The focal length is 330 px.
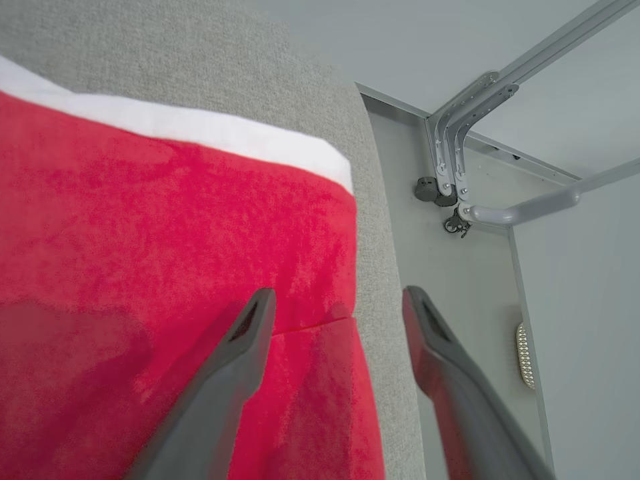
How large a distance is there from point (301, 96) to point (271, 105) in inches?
1.12

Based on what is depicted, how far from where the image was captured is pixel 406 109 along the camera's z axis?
75.4cm

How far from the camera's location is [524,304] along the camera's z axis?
0.723m

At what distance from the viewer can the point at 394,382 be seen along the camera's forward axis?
0.180 metres

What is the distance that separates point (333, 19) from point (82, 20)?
470mm

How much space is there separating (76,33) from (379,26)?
0.518 m

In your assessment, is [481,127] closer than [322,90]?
No

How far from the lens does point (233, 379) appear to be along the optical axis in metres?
0.074

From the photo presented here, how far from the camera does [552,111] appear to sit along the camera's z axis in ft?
2.499

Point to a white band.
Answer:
(171,123)

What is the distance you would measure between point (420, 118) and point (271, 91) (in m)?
0.677

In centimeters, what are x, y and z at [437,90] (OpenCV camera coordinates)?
(25.5, -32.4, 70.7)

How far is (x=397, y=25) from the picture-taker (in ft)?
1.779

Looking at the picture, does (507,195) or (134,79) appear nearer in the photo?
(134,79)

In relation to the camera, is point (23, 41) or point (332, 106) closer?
point (23, 41)

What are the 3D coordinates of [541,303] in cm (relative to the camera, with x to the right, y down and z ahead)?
(48.8, 14.0, 71.2)

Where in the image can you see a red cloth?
[106,254]

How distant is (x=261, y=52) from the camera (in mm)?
208

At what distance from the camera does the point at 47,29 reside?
5.58 inches
